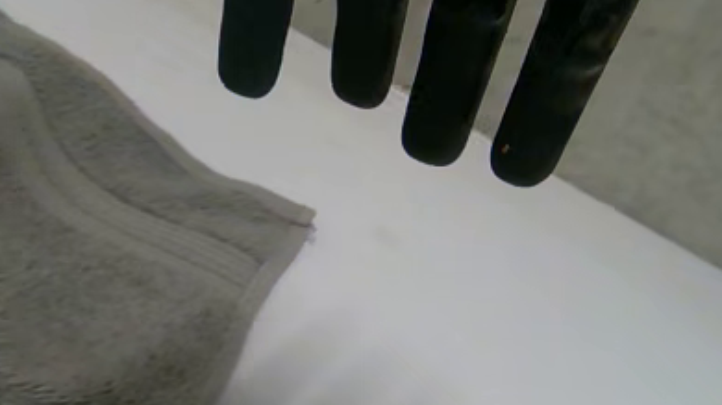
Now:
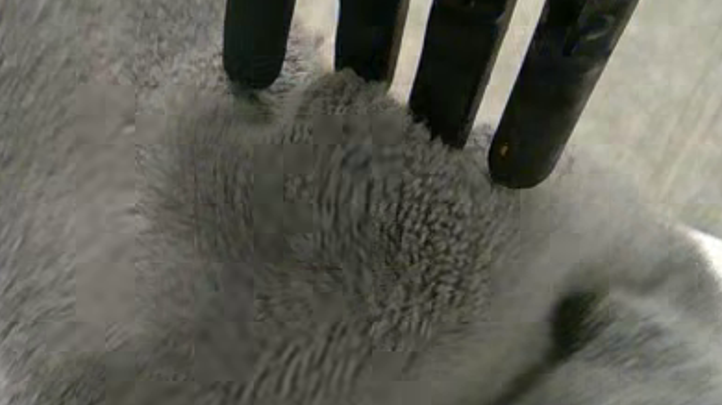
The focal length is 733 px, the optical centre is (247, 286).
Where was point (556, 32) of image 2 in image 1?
on the gripper
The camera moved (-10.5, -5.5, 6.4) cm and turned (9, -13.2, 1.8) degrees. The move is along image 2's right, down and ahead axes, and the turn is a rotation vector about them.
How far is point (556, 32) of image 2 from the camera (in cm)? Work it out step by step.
Match in image 1: it moves with the camera, so can't triangulate
Depth by eye ≈ 12.0 cm
